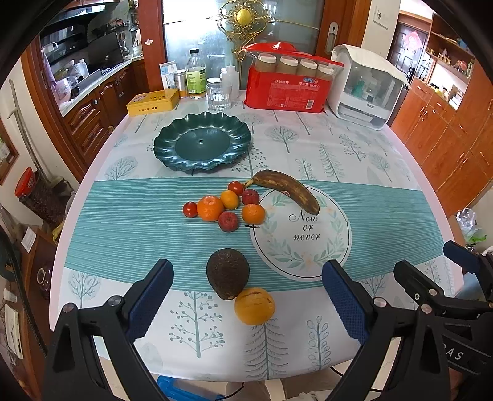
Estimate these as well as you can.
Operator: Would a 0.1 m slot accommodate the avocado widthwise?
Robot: Yes.
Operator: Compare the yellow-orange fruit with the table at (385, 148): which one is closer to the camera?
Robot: The yellow-orange fruit.
